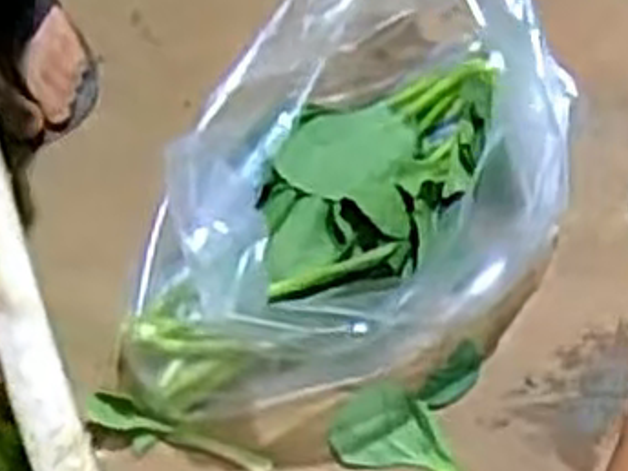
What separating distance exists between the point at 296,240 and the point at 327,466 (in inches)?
6.71

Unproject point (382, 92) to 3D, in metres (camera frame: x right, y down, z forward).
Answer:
(0.057, -0.120, 1.050)

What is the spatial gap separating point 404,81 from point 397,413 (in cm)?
29.6

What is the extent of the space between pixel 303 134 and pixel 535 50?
20.6cm

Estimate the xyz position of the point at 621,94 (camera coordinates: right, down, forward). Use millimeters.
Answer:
(260, -120, 1039)

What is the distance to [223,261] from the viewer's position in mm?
841

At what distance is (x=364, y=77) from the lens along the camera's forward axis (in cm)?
105.8

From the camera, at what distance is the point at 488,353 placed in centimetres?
93.1

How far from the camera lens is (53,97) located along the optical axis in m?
1.082

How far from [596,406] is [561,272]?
0.354ft

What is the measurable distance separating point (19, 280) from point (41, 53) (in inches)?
22.17

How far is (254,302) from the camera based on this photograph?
0.845m

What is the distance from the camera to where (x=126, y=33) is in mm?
1136

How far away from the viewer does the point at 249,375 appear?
90.7 centimetres

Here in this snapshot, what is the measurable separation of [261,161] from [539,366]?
261mm

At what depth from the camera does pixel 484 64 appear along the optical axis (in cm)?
105.8

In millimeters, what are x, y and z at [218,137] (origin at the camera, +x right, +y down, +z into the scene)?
(-69, -73, 958)

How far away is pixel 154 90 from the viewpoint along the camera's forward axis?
1.099 m
